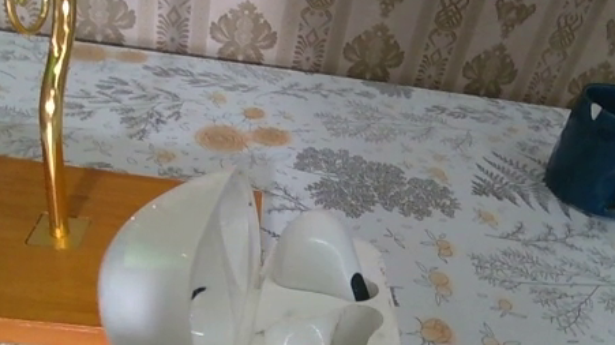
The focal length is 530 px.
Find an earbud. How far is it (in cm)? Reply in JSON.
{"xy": [315, 254], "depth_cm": 7.9}
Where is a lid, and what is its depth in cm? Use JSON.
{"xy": [179, 274], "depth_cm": 5.8}
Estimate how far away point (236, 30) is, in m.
0.546
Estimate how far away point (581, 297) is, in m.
0.349
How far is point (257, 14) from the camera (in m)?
0.540
